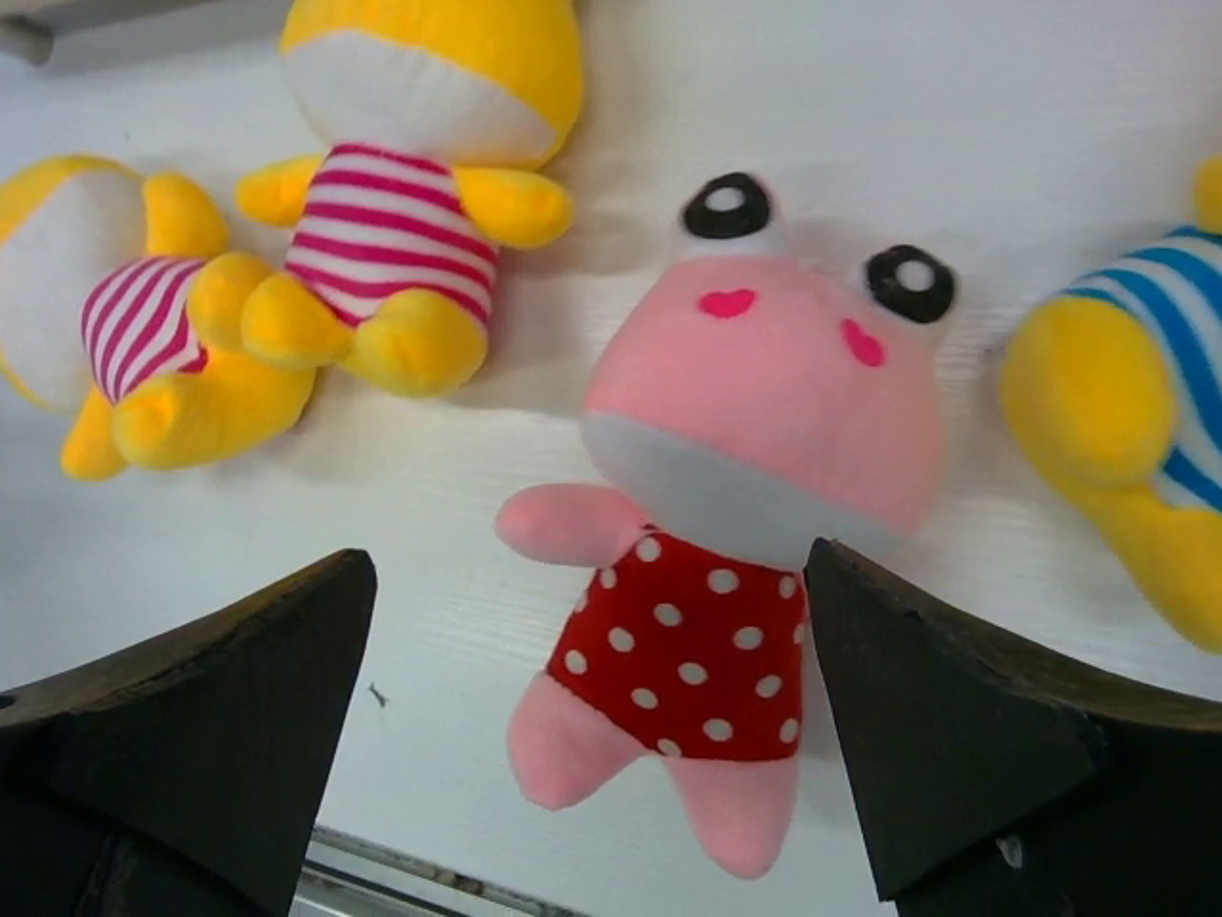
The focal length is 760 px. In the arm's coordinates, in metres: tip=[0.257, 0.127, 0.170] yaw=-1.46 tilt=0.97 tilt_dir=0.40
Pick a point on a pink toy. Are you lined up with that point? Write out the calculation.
Pink toy: at (760, 421)
Spot straight below the gripper: (694, 539)
Offset right in the image: about 0.024 m
Offset up in the image: about 0.031 m
Image right, in the arm's axes = (cos(yaw), sin(yaw)) = (cos(-1.46), sin(-1.46)) = (0.111, -0.994)
Image up, in the arm's axes = (-sin(yaw), cos(yaw)) = (0.994, 0.111)
Move = offset right * image right + offset up * image up = 0.024 * (0.111, -0.994) + 0.031 * (0.994, 0.111) = (0.033, -0.020) m
New position = tip + move = (0.257, 0.127) + (0.033, -0.020) = (0.290, 0.107) m
Distance to move = sqrt(0.033^2 + (-0.020)^2) = 0.039 m
Lined up (within 0.02 m)? 0.039 >= 0.02, so no
